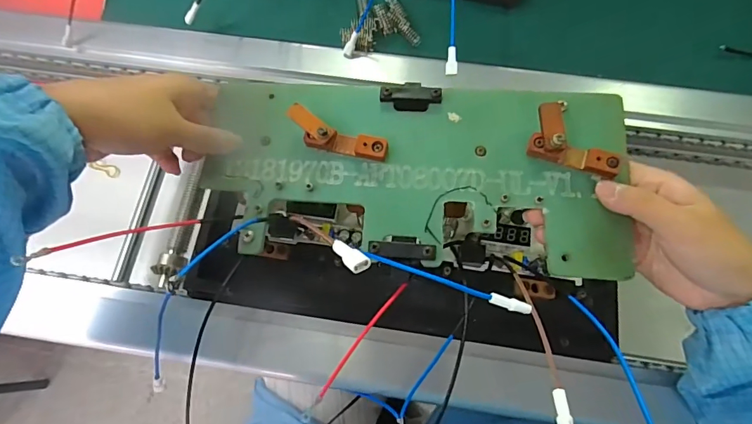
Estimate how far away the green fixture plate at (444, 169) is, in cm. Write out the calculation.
Edges: (202, 167), (627, 180)
Actual size ≈ 29.7 cm
Apparent size = √((627 - 202)² + (180 - 167)²) = 425 px
Focal length ≈ 430 px
Depth = focal length · actual size / apparent size = 430 · 29.7 / 425 = 30.0 cm
